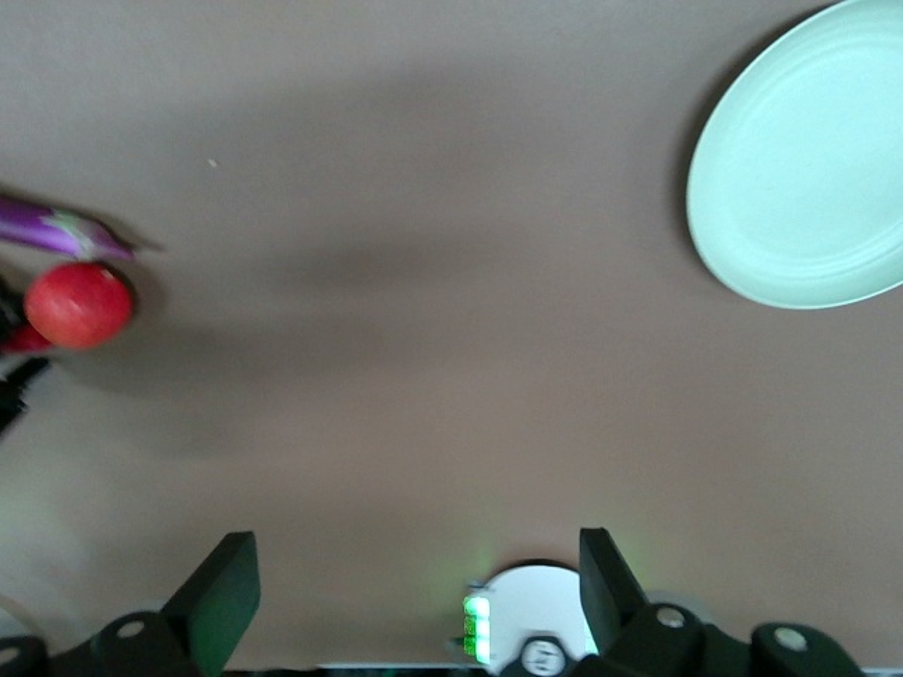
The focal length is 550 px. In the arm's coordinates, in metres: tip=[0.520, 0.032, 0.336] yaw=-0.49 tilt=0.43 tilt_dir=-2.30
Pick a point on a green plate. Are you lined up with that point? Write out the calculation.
Green plate: pixel (810, 169)
Spot straight below the gripper: (479, 208)
Gap right in the picture ~ 0.253 m
Gap up in the picture ~ 0.036 m
Picture right, in the arm's axes = (cos(yaw), sin(yaw)) = (cos(-0.49), sin(-0.49)) = (0.882, -0.471)
Picture up, in the arm's axes = (-sin(yaw), cos(yaw)) = (0.471, 0.882)
Move = gap right * picture right + gap up * picture up = 0.253 * (0.882, -0.471) + 0.036 * (0.471, 0.882) = (0.240, -0.087) m
New position = tip + move = (0.520, 0.032) + (0.240, -0.087) = (0.760, -0.055) m
Length of the move = sqrt(0.240**2 + (-0.087)**2) = 0.255 m
Lined up (within 0.02 m)? 0.255 >= 0.02, so no
